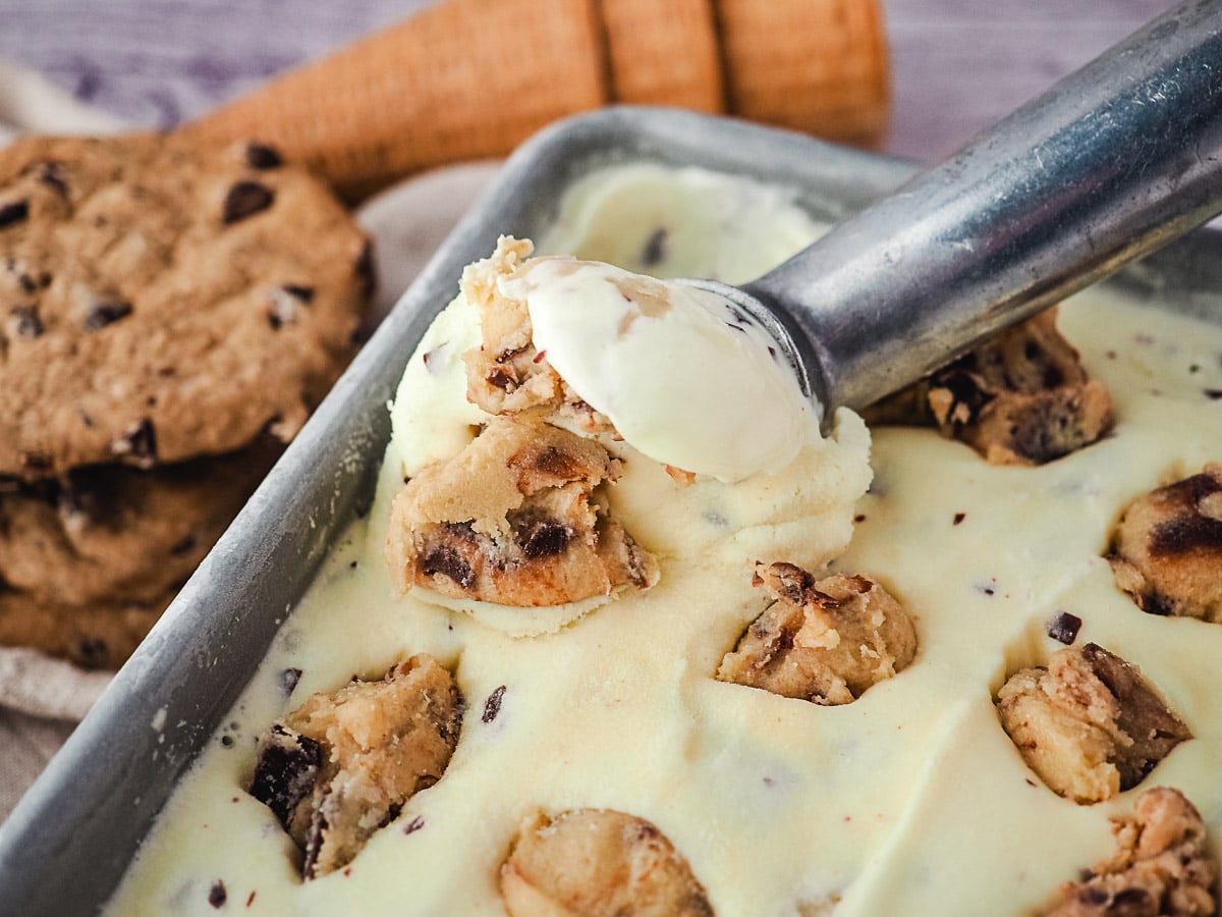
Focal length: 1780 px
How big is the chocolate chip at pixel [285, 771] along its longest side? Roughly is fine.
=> Roughly 1 cm
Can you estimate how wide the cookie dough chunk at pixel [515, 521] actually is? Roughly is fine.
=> Roughly 3 cm
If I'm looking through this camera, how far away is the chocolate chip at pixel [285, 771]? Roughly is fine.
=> Roughly 21 cm
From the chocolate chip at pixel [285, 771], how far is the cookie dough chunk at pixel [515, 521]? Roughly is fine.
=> Roughly 4 cm
